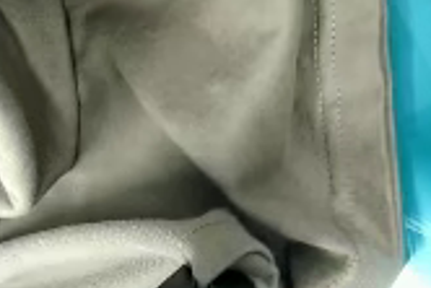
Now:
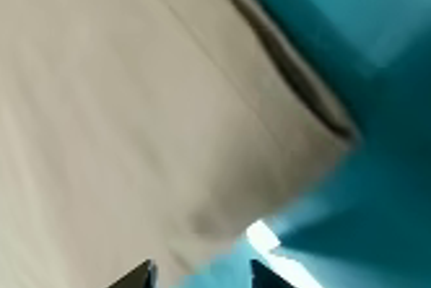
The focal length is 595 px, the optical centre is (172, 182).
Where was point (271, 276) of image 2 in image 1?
on the gripper
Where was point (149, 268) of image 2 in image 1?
on the gripper
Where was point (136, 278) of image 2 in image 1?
on the gripper
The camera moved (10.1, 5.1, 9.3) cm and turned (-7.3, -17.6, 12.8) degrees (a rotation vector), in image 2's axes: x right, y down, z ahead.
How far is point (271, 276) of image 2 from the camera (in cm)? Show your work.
In image 1: it moves with the camera, so can't triangulate
Depth by eye ≈ 15.4 cm
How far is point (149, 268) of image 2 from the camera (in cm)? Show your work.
In image 1: it moves with the camera, so can't triangulate
Depth by eye ≈ 15.7 cm
